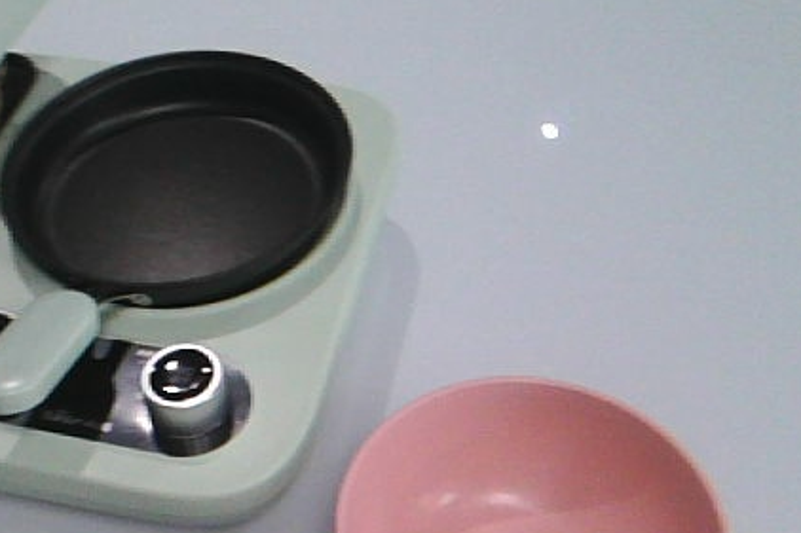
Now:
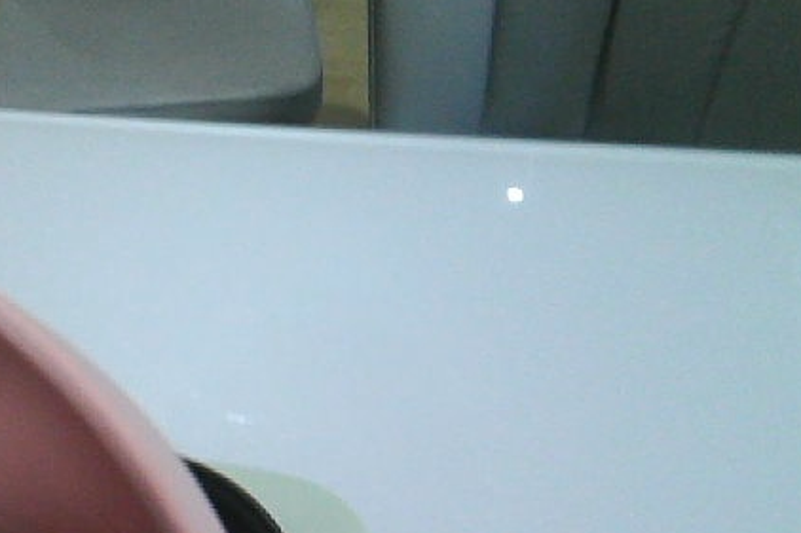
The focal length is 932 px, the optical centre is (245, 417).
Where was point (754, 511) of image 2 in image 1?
[696, 136]
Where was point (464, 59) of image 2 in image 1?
out of view
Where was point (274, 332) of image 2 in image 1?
[319, 35]
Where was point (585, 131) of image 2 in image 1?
out of view
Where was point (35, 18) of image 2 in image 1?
out of view
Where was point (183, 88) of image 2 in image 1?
out of view
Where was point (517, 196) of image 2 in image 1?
out of view
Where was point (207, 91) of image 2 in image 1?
out of view
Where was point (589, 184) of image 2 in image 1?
out of view
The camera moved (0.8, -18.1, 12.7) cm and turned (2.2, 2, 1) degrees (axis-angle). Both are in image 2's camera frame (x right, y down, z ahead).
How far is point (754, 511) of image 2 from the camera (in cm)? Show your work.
Same point in image 1: (696, 136)
Lens distortion: small
Corrected for the turn = (696, 136) rotated by (-2.2, -2, -1) degrees = (647, 171)
Shift in y = 171 - 511 = -340 px
Pixels from centre = 171 - 417 = -246 px
Depth = (focal length * move down - pixels from centre * move ahead) / shift = (932 * (-18.1) - (-246) * 12.7) / (-340) = (-16869.2 - (-3124.2)) / (-340) = -13745 / (-340) = 40.4 cm
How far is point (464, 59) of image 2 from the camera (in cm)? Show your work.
Same point in image 1: out of view, so can't triangulate
Depth by eye: about 96.9 cm
